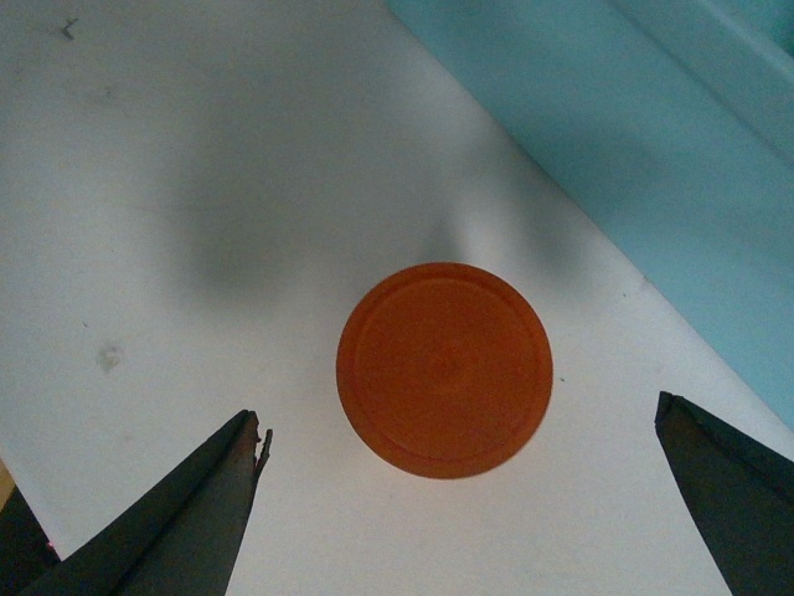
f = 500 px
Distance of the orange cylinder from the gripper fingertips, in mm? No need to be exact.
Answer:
10 millimeters.
